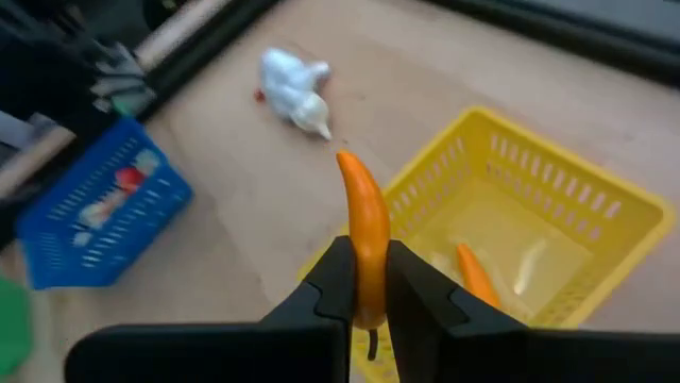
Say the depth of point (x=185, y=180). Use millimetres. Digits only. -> 333
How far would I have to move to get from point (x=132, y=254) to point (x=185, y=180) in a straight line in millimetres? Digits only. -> 89
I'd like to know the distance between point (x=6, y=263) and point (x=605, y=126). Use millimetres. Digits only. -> 628
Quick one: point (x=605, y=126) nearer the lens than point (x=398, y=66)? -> yes
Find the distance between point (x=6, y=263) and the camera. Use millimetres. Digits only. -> 417
